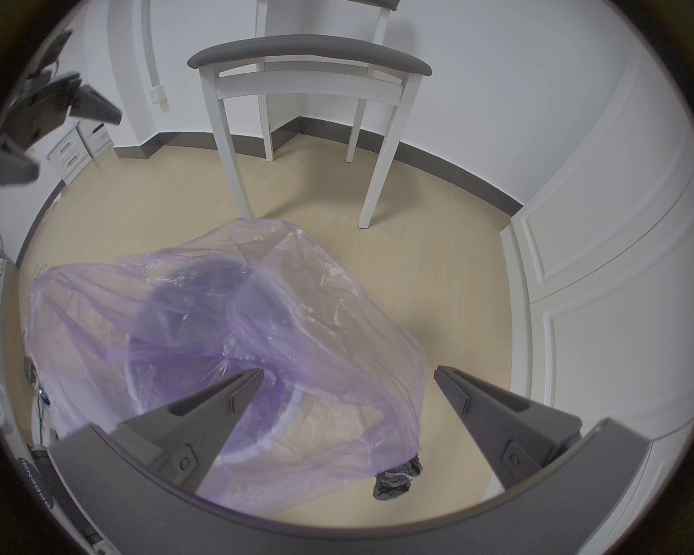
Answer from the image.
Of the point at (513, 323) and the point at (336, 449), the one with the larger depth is the point at (513, 323).
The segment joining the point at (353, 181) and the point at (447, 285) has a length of 49.4 cm.
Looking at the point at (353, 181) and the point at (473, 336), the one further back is the point at (353, 181).
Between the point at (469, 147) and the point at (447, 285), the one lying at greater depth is the point at (469, 147).
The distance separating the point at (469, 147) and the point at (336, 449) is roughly 110.9 cm.
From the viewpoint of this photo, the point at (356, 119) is 54.6 cm away.
